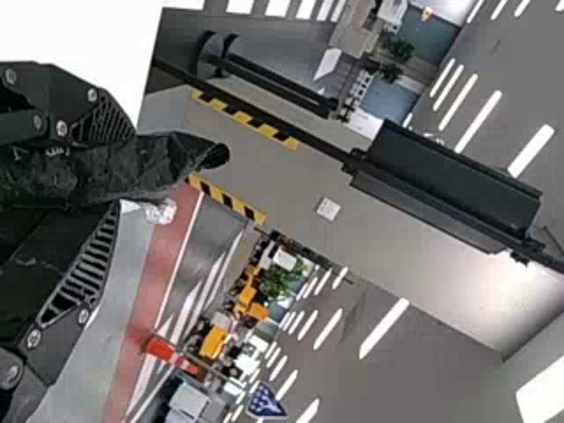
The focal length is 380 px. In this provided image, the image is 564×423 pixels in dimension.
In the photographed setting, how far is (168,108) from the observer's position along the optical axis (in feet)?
7.28

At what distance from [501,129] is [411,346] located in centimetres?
280.9

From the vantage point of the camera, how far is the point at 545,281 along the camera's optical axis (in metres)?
2.29

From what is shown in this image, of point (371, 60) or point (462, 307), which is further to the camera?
point (371, 60)

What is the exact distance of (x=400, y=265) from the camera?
2.50 meters

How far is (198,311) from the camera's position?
663.6 cm

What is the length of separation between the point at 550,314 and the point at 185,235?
3024 mm

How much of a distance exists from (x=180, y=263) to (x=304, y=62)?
9.450ft

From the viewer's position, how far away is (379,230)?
2.45 metres

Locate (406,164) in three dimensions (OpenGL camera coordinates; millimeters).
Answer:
(509, 193, -1597)

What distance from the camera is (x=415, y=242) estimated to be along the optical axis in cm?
241.4

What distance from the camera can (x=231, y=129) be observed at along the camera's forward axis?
2451 millimetres

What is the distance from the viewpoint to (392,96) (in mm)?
10489

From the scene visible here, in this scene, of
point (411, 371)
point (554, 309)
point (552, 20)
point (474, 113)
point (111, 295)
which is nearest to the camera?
point (554, 309)

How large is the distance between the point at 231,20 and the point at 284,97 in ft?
2.05

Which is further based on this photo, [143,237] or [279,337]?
[279,337]

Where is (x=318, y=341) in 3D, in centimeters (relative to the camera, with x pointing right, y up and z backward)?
(76.8, -280.3, -830.5)

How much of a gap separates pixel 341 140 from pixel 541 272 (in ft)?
4.60

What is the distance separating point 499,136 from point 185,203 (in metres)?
3.76

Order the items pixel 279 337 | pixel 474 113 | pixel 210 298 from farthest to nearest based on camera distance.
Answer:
1. pixel 279 337
2. pixel 210 298
3. pixel 474 113

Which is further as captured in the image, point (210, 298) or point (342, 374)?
point (210, 298)

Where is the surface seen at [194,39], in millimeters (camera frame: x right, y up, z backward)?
(-492, 969, -2109)

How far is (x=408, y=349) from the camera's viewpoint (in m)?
4.07
